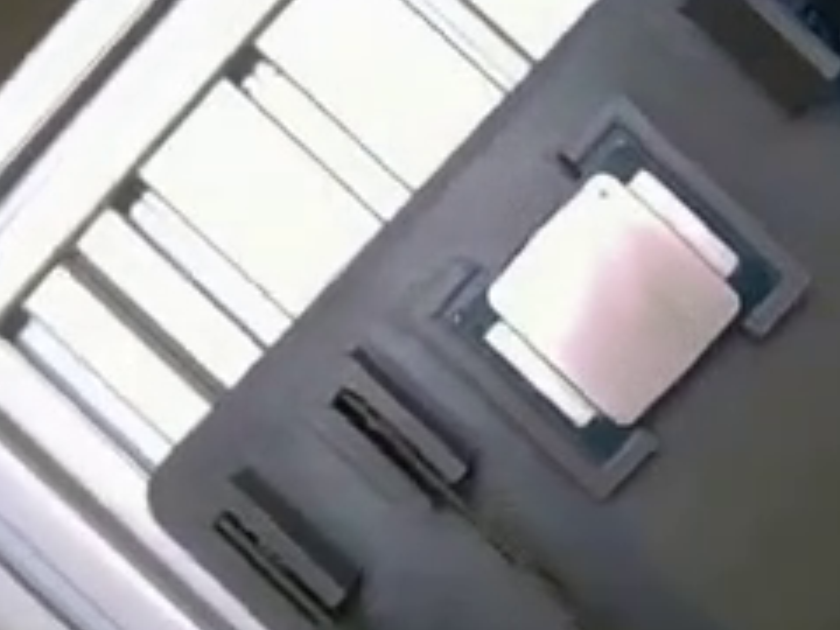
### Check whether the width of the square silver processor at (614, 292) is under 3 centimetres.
no

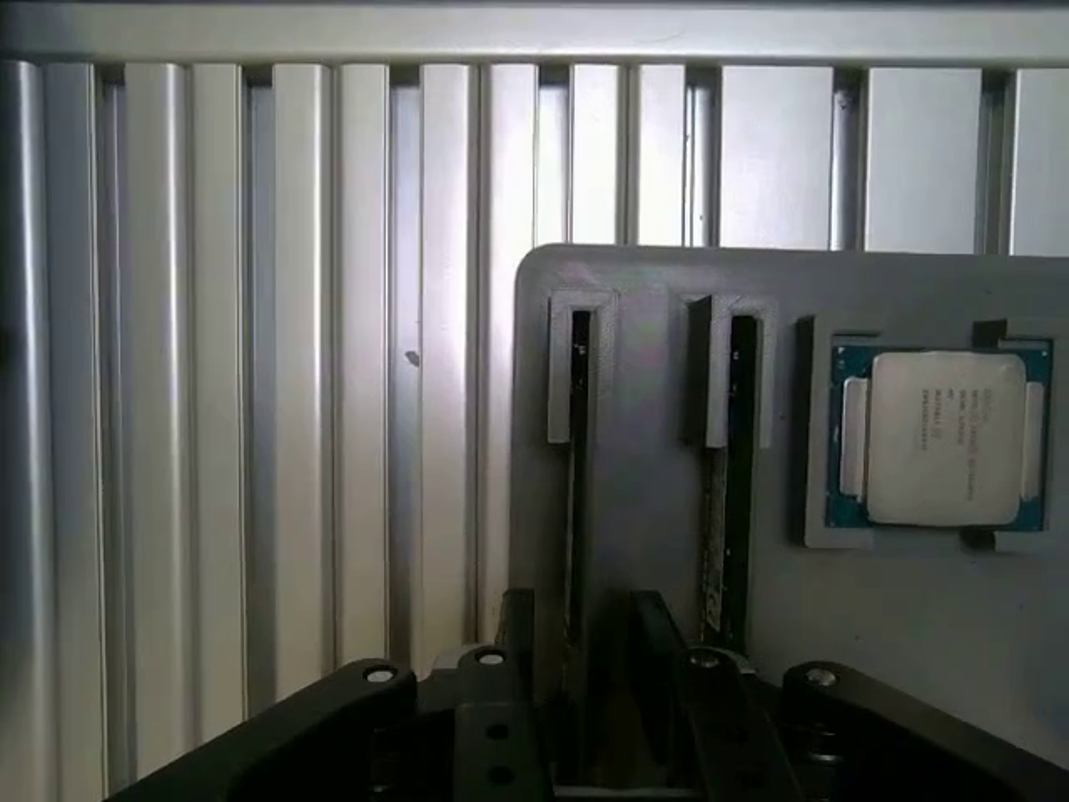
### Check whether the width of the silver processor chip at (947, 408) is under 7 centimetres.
yes

